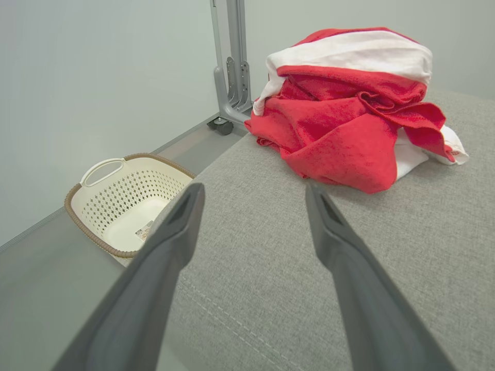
[request] Can I get the width of the garment at 355,108 in cm? Return JSON.
[reply] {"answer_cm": 17.5}
[request] Distance between the basket at 98,199 and the garment at 355,108 please
In cm, please. Return JSON.
[reply] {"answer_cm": 63.1}
